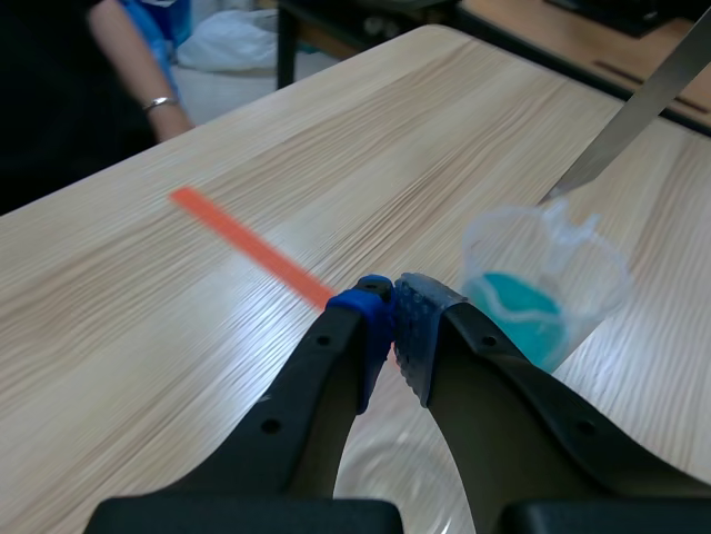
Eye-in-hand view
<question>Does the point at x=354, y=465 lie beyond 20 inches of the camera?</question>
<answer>No.</answer>
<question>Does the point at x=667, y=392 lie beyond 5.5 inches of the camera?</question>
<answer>Yes.</answer>
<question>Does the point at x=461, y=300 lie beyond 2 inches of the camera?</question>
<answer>Yes.</answer>
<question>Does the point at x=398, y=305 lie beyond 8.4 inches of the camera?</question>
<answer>No.</answer>
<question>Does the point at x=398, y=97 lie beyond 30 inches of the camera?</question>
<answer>No.</answer>
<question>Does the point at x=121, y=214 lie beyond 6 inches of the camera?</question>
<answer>Yes.</answer>
